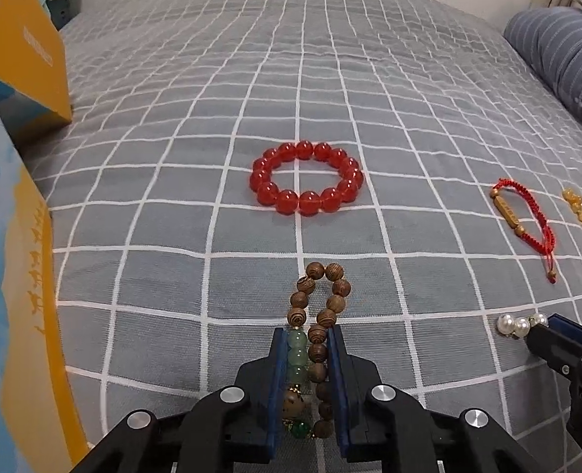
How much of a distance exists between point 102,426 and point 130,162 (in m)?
0.18

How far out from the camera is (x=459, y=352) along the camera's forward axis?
0.417 ft

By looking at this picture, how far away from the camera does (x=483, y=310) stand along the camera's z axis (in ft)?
0.46

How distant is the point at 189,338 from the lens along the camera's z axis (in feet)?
0.42

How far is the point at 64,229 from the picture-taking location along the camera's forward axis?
16.5cm

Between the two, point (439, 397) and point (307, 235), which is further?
point (307, 235)

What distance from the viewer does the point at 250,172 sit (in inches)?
7.93

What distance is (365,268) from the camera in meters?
0.16

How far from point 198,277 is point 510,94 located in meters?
0.59

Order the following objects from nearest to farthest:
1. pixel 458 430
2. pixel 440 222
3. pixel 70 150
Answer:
pixel 458 430 < pixel 440 222 < pixel 70 150

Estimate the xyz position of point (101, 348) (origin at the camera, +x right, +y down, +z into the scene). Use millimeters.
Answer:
(-94, 52, 120)

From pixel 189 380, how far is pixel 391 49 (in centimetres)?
55.8

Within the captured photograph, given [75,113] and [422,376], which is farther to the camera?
[75,113]

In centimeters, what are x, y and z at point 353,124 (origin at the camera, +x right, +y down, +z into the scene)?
(5.3, -9.9, 25.1)

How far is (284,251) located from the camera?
162 millimetres

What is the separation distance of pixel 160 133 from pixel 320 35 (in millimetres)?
381

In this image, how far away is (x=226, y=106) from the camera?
26.2 centimetres

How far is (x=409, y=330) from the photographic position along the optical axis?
0.14 metres

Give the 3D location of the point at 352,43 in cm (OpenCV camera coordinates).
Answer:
(9.9, -33.0, 43.3)

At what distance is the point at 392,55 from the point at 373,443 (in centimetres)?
52.5

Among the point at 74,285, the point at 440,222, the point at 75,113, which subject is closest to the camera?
the point at 74,285

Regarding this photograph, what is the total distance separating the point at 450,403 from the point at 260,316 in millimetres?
101

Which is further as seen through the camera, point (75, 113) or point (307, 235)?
point (75, 113)
